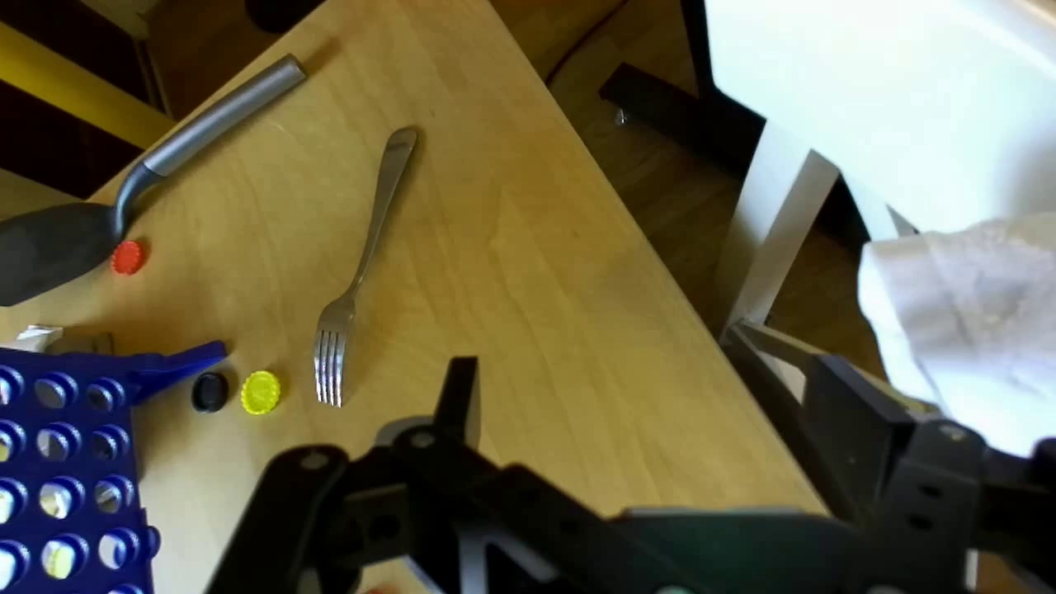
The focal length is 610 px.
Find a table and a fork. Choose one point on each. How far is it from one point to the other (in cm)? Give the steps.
Table: pixel (496, 238), depth: about 41.3 cm
Fork: pixel (365, 256), depth: about 44.5 cm
Offset across the image: about 9.9 cm
Depth offset = 44.5 - 41.3 = 3.2 cm
Straight-line distance = sqrt(offset across the image^2 + depth offset^2) = sqrt(9.9^2 + 3.2^2) = 10.4 cm
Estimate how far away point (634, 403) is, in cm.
35.5
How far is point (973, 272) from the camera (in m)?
0.172
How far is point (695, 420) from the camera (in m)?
0.341
